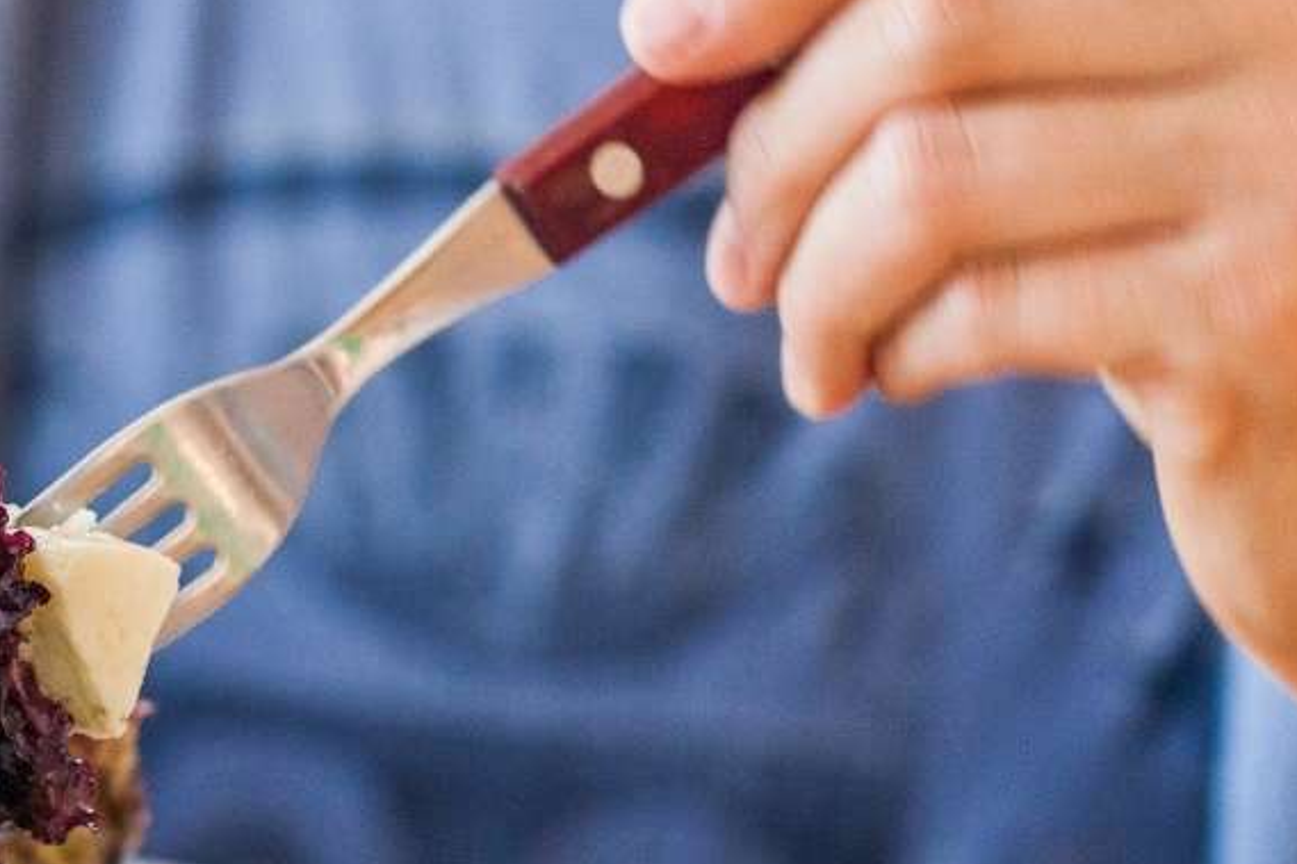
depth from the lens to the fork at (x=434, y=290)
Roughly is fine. I'd estimate 81 cm.
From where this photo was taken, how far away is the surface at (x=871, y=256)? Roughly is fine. Around 84 cm.
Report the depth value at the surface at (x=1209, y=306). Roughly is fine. Its depth is about 87 cm.
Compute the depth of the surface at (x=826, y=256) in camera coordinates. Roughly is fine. About 85 cm from the camera.
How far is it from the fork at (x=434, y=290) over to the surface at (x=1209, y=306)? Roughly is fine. About 16 cm, straight-line.
